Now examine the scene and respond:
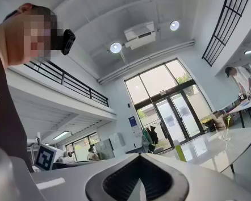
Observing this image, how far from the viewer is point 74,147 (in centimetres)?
483.0

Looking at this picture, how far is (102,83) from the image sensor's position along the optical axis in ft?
15.880

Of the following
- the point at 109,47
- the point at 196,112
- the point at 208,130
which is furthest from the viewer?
the point at 109,47

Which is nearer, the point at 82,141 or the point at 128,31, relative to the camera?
the point at 128,31

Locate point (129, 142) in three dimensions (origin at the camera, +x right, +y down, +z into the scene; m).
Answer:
(0.149, 1.859, 3.504)

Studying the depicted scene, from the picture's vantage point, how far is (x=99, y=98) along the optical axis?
3.984 metres

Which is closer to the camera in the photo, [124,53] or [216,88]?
[216,88]

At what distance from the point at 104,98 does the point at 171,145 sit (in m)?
3.887

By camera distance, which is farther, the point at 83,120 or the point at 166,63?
the point at 166,63

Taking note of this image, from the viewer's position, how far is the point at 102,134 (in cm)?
412.2

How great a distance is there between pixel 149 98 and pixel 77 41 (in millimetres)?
4429

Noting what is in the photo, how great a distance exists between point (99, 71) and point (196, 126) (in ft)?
19.157

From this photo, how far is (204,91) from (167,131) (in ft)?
8.540

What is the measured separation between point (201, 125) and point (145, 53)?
188.66 inches

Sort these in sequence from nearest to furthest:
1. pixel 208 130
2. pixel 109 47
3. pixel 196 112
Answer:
pixel 208 130, pixel 196 112, pixel 109 47

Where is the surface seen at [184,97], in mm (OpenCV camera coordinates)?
(2810, -186, 3516)

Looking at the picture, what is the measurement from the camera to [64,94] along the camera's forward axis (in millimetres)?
1891

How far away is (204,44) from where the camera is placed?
9.479 ft

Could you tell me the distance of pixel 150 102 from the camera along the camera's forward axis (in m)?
4.033

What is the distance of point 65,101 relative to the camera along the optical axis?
188.6 centimetres

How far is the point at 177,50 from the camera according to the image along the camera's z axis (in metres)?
4.172

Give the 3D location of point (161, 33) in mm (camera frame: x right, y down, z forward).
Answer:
(1892, -3916, 4078)

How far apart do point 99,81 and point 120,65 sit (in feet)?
5.082
